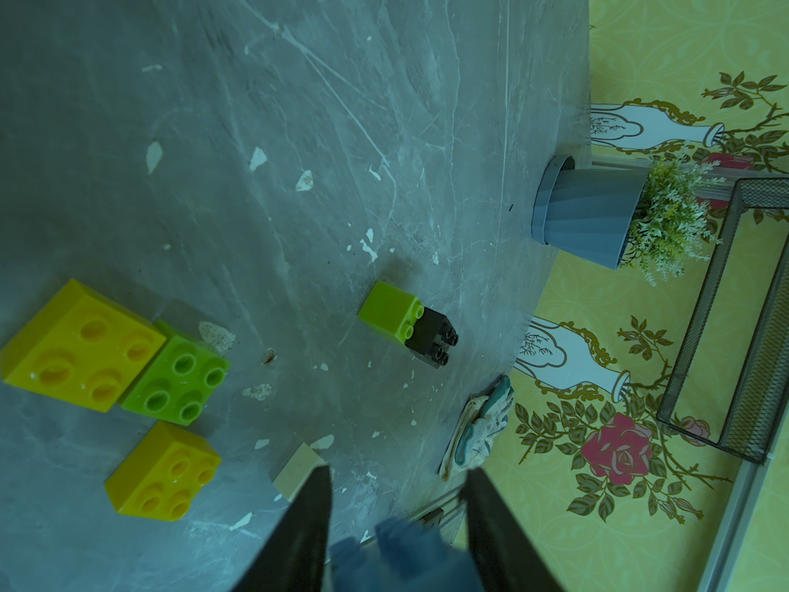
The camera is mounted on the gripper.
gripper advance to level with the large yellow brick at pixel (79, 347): 0.03 meters.
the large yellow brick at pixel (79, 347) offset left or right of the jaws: Left: 0.11 meters.
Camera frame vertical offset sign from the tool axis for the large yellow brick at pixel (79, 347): Up.
